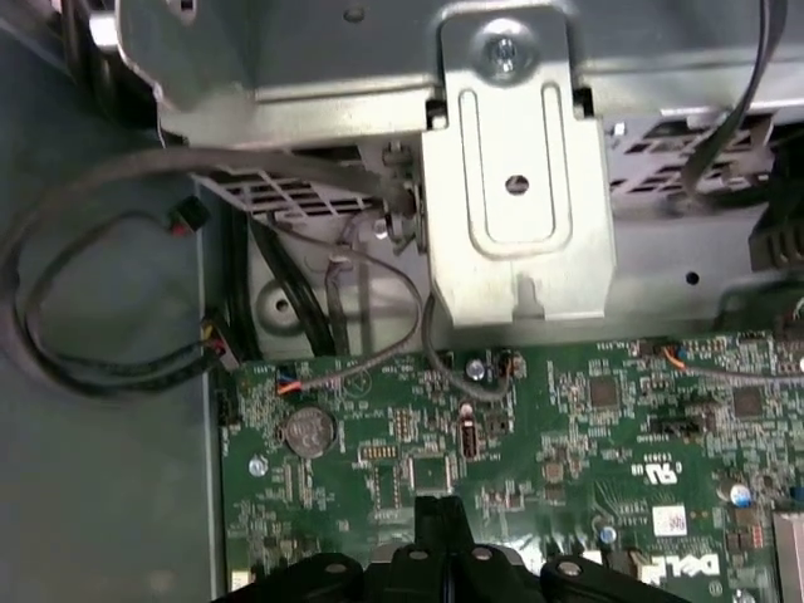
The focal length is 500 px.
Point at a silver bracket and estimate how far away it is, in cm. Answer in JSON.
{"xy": [520, 235], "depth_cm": 12.9}
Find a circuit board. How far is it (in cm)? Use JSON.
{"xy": [626, 461], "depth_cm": 20.3}
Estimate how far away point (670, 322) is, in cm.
21.8
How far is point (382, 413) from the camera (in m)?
0.209
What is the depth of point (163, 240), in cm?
18.1
